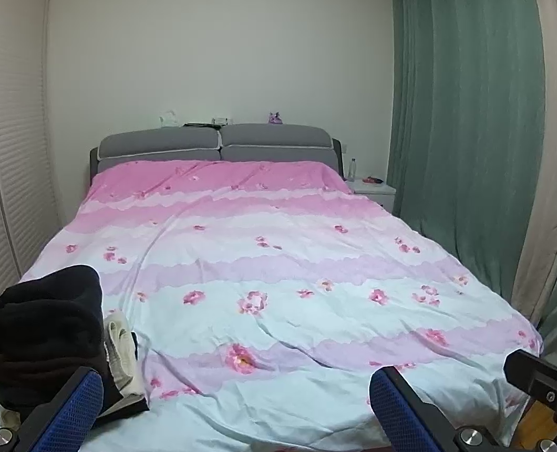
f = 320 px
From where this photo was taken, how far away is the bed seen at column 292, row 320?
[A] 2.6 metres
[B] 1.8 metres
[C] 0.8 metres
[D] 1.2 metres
C
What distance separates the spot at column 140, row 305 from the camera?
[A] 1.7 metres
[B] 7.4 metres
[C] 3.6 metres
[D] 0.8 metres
D
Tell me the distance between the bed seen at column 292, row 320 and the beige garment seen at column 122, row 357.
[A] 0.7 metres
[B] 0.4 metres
B
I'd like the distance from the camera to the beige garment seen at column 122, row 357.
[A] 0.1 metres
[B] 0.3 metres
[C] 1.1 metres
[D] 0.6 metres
D
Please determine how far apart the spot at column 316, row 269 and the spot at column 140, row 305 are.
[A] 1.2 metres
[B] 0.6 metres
B
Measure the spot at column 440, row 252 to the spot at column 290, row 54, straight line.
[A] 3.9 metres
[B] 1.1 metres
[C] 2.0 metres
C
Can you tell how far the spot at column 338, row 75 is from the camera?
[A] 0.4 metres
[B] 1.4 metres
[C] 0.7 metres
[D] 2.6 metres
D
